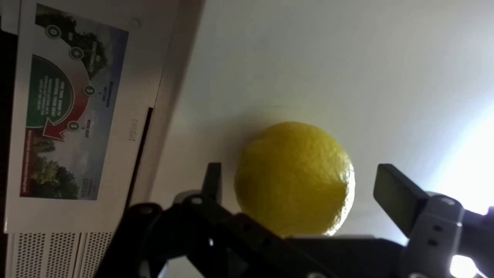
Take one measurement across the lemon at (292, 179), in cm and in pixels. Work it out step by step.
True size ~ 6.4 cm
Edges: (235, 179), (354, 179)
Size in the image = 354 - 235 = 119 px
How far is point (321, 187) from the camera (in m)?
0.139
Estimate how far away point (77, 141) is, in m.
0.307
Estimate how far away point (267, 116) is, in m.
0.178
